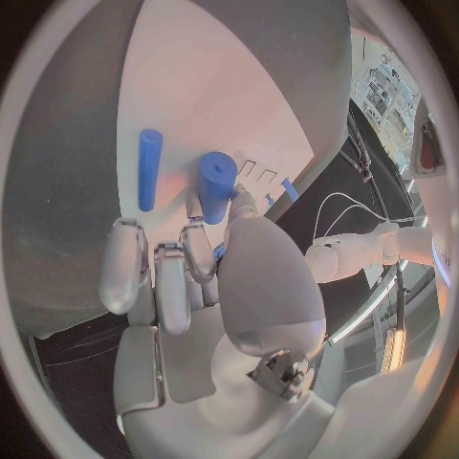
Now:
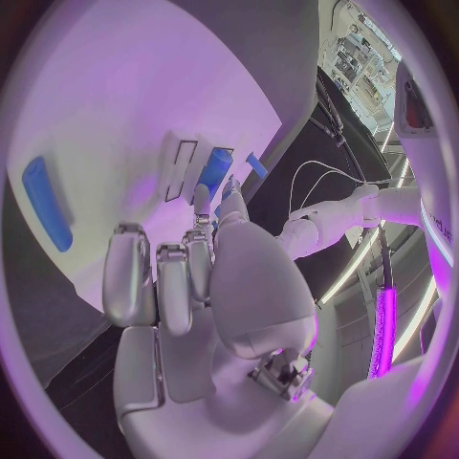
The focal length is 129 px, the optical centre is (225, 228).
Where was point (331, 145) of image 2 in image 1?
[358, 180]
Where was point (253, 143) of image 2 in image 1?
[290, 171]
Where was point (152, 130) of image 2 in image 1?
[230, 145]
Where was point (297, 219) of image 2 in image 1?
[320, 246]
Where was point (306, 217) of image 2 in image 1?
[329, 245]
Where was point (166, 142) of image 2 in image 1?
[235, 156]
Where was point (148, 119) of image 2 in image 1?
[230, 136]
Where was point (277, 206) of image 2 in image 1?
[302, 232]
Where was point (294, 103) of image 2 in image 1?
[326, 138]
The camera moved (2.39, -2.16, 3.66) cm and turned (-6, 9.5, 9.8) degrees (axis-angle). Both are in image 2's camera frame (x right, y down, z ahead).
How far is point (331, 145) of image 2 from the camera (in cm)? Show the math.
In image 1: (358, 180)
Lens distortion: too large to triangulate
Estimated depth ≈ 47.8 cm
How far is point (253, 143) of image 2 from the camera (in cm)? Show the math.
In image 1: (290, 171)
Lens distortion: too large to triangulate
Estimated depth ≈ 21.4 cm
